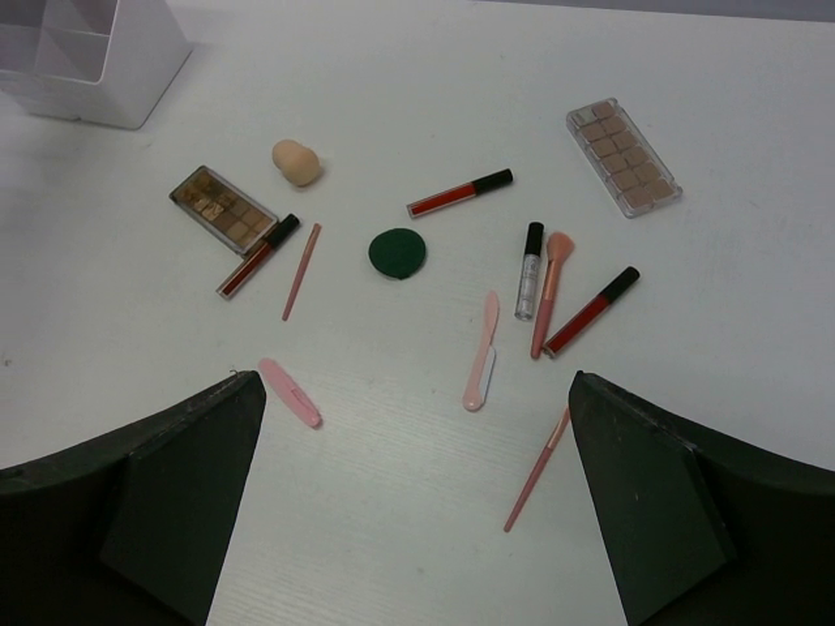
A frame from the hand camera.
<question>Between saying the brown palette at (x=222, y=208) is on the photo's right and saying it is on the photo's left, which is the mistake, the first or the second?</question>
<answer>The first</answer>
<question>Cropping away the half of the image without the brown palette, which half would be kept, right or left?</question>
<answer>Left</answer>
